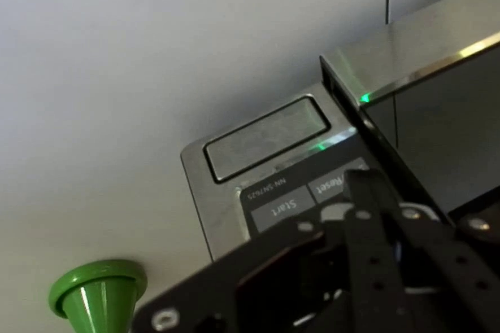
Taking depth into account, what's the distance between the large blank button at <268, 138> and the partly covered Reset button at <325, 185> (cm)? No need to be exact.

Roughly 4 cm.

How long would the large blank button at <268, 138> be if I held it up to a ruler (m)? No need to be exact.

My estimate is 0.06 m.

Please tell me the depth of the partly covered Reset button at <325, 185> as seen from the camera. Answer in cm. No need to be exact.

Roughly 19 cm from the viewpoint.

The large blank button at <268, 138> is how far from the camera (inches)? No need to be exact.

Roughly 8 in from the viewpoint.

